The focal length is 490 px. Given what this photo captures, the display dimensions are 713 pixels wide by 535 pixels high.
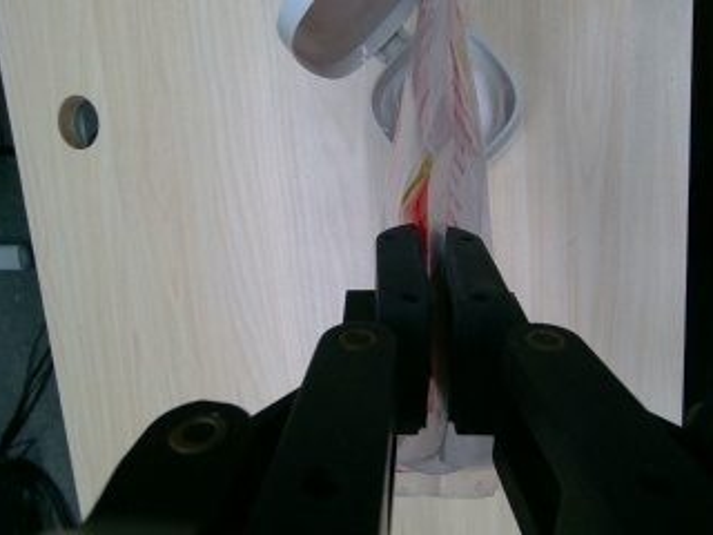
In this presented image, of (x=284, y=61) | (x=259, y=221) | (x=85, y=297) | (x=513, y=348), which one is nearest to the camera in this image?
(x=513, y=348)

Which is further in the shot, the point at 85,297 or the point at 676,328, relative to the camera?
the point at 85,297

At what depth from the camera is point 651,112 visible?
314mm

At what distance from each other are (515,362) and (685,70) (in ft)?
1.110

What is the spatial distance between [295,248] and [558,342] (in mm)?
359

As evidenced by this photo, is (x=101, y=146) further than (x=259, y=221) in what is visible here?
Yes

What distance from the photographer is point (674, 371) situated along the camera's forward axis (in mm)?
335

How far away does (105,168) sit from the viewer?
1.554 feet

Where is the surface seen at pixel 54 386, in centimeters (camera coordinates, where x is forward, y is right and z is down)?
(145.5, -86.4, 34.3)

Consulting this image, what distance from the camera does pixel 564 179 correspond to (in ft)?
1.114

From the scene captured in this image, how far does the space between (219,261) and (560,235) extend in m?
0.293

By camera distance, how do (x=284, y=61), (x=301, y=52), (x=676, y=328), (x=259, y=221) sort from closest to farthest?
(x=301, y=52), (x=676, y=328), (x=284, y=61), (x=259, y=221)

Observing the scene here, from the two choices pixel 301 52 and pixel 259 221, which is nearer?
pixel 301 52

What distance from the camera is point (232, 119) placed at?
42.1cm

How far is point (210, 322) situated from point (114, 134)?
19.5cm

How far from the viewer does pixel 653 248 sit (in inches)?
12.87

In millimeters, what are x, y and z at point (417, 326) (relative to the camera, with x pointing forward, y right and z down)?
(83, 11, 10)

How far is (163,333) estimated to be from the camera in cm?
48.3

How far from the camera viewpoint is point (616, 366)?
34.8cm

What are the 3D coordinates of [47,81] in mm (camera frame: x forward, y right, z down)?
(480, -291, -176)

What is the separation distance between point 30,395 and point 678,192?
171.4 centimetres

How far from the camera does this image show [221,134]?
42.7 cm

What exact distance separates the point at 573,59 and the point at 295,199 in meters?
0.238
